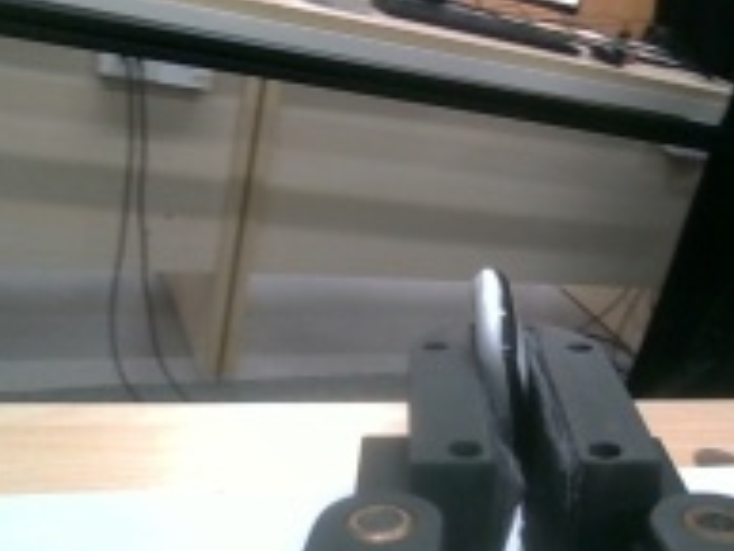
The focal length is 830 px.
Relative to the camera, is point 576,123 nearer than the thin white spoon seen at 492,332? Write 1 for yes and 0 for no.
0
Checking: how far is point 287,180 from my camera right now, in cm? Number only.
147.5
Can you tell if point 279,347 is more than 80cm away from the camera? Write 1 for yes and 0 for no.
1
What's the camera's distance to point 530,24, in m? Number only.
1.781
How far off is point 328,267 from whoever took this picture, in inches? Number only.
62.3
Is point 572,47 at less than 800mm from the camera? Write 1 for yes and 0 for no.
0
